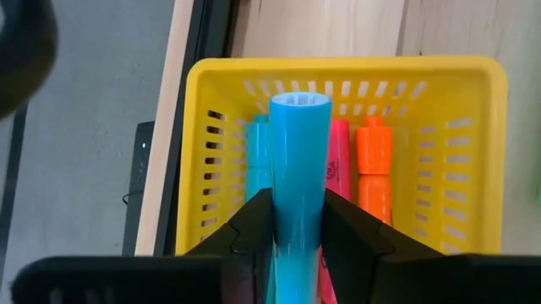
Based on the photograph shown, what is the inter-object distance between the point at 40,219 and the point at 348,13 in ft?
5.619

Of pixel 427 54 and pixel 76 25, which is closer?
pixel 427 54

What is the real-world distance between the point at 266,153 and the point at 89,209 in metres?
1.430

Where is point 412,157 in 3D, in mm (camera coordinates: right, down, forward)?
(72, 1, 140)

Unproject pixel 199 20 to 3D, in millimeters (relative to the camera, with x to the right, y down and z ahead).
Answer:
(-43, -80, 161)

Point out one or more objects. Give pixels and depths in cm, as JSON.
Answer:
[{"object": "yellow basket", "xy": [473, 152], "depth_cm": 9.7}, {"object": "light-blue marker", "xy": [299, 160], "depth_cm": 7.8}]

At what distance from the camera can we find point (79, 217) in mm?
1276

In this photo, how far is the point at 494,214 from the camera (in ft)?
0.296

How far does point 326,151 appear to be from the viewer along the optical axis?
3.22 inches

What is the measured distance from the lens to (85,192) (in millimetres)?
1271

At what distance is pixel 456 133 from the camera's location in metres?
0.106

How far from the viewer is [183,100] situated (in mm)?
162

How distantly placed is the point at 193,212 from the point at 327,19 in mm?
130

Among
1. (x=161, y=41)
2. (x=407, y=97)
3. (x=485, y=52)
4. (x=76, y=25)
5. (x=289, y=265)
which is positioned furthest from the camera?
(x=76, y=25)

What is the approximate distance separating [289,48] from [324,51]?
0.068 ft

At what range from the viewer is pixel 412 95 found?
0.372 feet

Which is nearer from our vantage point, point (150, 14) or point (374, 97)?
point (374, 97)

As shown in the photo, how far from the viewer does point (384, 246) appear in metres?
0.062
